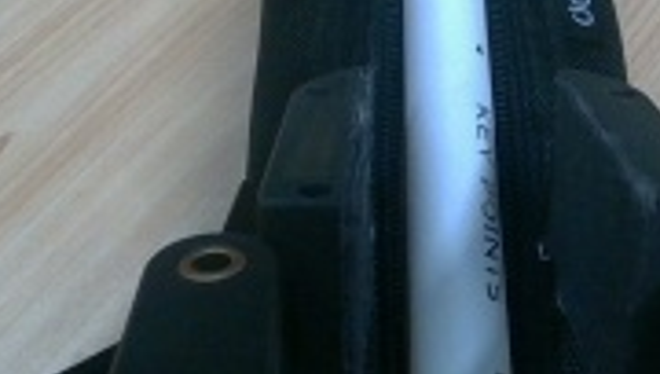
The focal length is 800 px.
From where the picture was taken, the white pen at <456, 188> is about 100 mm away.
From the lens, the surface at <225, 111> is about 203 mm away.
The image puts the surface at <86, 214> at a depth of 195 mm.
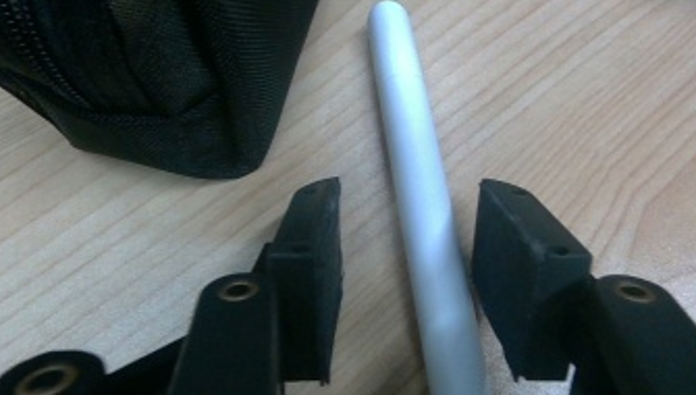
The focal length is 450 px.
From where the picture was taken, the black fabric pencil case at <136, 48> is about 77 mm away.
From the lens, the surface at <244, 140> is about 107 mm away.
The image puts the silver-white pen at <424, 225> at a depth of 91 mm.
